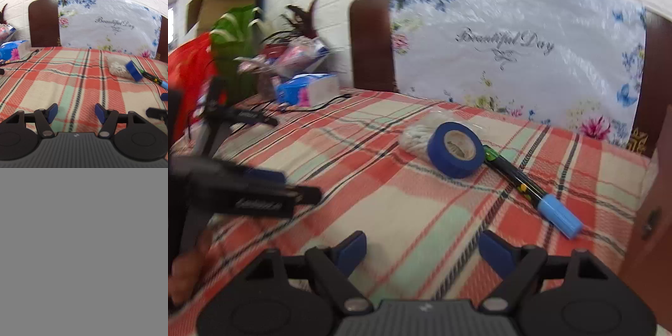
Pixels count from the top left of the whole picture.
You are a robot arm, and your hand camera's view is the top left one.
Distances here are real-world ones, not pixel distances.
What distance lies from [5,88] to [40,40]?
1.054 feet

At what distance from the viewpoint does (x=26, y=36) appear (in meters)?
0.40

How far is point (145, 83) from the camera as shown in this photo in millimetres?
212

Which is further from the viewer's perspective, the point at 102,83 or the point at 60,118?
the point at 102,83

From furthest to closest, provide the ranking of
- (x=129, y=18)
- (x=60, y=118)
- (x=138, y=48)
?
(x=138, y=48)
(x=129, y=18)
(x=60, y=118)

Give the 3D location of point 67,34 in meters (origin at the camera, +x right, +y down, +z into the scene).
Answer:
(-0.068, -0.211, 0.370)

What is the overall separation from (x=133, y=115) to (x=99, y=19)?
368 mm

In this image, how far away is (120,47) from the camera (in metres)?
0.38

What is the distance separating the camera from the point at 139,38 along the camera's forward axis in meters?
0.34

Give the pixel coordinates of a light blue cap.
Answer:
(166, 85)

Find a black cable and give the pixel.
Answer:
[26, 59]

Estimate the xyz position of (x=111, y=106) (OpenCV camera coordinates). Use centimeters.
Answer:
(4.9, 3.9, 15.9)

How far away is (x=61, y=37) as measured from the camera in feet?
1.24

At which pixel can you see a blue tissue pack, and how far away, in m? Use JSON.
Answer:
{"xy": [9, 51], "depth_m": 0.252}

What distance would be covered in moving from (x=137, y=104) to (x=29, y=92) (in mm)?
214

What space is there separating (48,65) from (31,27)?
29.2 centimetres

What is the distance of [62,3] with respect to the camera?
28.4cm

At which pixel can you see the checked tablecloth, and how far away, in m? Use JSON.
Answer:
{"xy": [47, 82], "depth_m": 0.196}

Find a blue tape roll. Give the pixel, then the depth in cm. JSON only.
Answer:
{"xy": [133, 72], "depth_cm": 19.9}

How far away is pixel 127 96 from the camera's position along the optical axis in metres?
0.18

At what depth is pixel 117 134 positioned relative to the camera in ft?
0.19

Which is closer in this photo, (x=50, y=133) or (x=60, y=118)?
(x=50, y=133)

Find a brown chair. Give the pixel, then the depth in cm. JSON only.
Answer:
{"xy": [44, 24], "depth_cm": 34.7}
